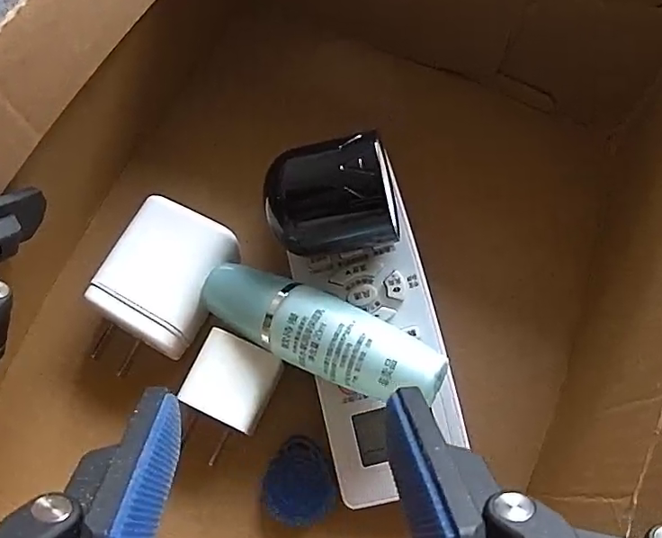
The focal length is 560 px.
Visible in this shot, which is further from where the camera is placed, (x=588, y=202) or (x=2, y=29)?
(x=588, y=202)

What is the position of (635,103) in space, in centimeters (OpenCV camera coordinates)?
(14.9, -7.8, 23.1)

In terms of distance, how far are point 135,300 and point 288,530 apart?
0.102 metres

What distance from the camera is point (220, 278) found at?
0.635ft

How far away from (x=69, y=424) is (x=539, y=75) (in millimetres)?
262

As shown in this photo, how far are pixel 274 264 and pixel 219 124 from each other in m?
0.075

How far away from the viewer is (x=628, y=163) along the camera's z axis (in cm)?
22.4

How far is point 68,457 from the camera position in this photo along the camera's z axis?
0.194 meters

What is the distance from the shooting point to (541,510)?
0.250ft

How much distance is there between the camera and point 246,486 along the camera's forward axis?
19.5 centimetres

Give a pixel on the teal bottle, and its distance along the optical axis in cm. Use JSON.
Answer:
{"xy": [341, 342], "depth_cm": 16.9}

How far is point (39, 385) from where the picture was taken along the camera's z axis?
0.667ft

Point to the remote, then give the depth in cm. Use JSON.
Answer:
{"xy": [420, 302], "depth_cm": 19.7}

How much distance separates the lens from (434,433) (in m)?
0.098

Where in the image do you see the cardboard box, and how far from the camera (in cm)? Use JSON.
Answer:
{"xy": [638, 264], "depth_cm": 18.0}

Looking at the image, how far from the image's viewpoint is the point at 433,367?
16.2 cm

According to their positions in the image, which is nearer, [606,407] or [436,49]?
[606,407]

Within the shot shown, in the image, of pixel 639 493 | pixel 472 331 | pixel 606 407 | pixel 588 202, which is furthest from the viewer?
pixel 588 202

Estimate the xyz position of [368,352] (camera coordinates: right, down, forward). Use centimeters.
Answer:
(1.1, 2.5, 16.6)

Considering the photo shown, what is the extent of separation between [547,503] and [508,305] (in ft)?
0.275
